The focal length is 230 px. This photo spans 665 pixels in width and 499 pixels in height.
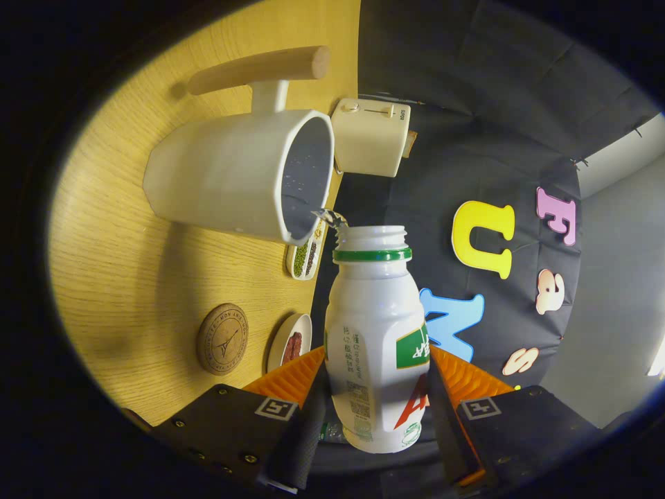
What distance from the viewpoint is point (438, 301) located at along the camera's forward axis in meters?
0.605

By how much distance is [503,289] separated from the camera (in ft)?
1.884

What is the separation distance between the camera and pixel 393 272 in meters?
0.090

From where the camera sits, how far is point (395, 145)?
0.371m

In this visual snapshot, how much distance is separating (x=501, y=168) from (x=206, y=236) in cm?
88.3

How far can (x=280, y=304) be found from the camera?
336mm

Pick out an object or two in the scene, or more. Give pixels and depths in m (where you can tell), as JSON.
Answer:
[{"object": "white bottle", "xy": [376, 326], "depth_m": 0.083}, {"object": "cream toaster", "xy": [371, 136], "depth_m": 0.361}, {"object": "white cup", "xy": [237, 177], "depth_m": 0.072}, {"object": "wooden table", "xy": [120, 277]}, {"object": "round brown coaster", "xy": [222, 339], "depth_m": 0.175}]

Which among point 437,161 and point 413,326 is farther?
point 437,161

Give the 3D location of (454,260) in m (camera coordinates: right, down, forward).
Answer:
(0.364, 0.035, 0.609)

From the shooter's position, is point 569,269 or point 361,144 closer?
point 361,144

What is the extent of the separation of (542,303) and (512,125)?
83.6cm

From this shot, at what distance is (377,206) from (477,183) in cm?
35.9

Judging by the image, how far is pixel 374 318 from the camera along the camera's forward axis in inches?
3.32

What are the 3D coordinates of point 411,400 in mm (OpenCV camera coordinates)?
(35, 87, 85)

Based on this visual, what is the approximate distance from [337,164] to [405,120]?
193mm

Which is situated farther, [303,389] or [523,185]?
[523,185]

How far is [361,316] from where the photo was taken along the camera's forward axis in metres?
0.086

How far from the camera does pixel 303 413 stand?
65 mm
